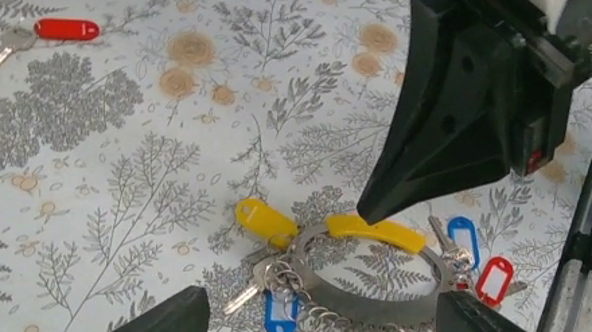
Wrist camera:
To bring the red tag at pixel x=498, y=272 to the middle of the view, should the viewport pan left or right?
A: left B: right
B: right
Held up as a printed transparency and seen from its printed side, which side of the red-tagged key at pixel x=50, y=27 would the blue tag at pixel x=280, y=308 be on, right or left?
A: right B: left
A: right
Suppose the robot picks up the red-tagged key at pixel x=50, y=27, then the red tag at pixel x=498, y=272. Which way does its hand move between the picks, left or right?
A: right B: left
A: right
